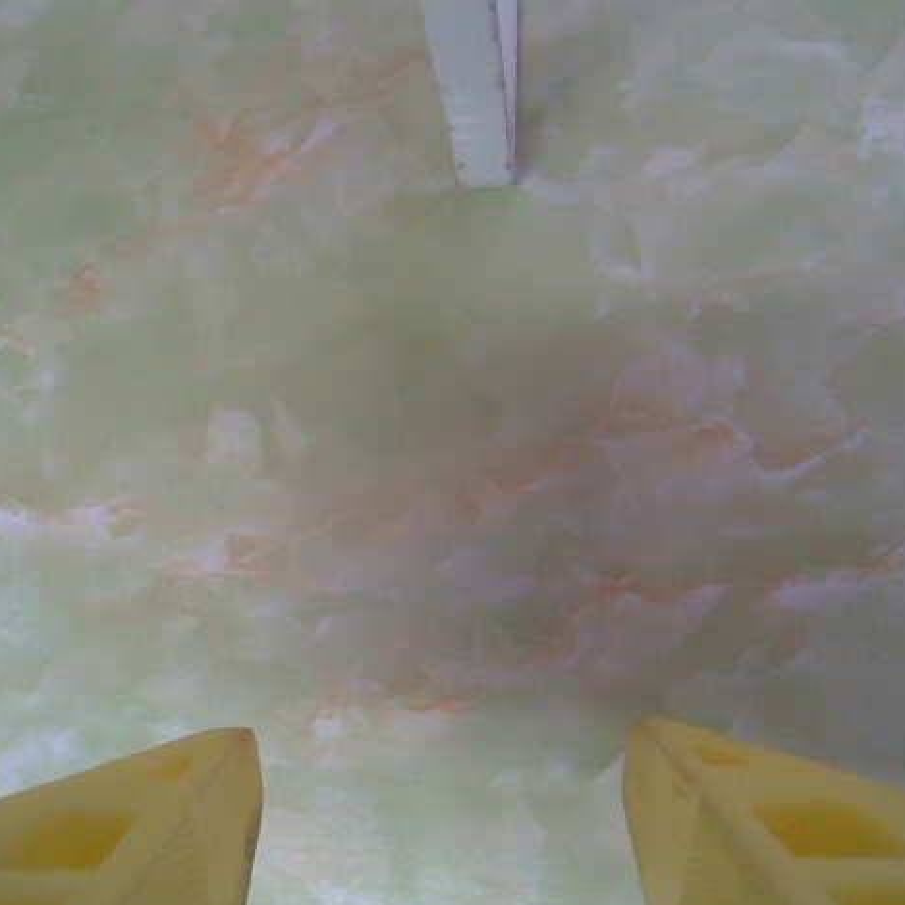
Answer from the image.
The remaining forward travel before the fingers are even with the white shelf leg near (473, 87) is 3.2 in.
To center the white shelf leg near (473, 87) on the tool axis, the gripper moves 0.2 in right and 3.0 in up.
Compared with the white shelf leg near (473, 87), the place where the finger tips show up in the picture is lower.
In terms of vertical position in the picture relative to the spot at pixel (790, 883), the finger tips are further up.
